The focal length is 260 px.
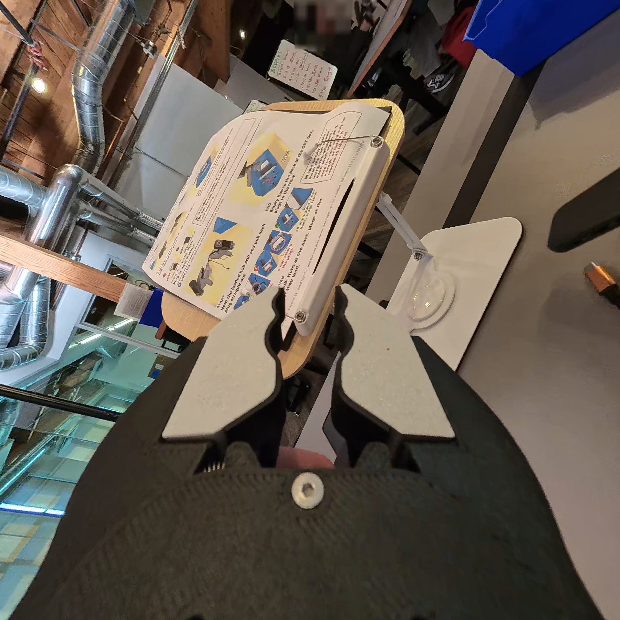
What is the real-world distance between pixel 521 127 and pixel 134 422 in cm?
49.7

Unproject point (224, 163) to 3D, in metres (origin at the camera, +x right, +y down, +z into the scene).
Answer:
(-0.121, -0.209, 0.371)

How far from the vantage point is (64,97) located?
115.50 inches

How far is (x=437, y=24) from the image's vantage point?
2.046 m

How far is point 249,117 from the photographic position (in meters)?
0.373

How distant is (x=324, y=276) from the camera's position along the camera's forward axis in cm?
24.4

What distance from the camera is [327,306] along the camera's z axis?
10.21 inches

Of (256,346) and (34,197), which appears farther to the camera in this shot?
(34,197)

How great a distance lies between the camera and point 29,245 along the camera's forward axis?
203.5 cm

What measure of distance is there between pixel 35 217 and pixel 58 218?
161mm

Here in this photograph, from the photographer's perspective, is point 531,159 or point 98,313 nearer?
point 531,159

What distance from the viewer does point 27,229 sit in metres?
2.278

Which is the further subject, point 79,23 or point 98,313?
point 98,313

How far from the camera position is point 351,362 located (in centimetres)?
8.2

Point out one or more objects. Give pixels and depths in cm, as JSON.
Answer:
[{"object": "loose plug", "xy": [602, 280], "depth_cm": 19.5}]

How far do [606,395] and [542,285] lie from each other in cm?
10.2

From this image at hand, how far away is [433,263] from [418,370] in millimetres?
335

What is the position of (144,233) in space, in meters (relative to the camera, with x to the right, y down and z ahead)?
(-2.361, -1.092, 3.718)
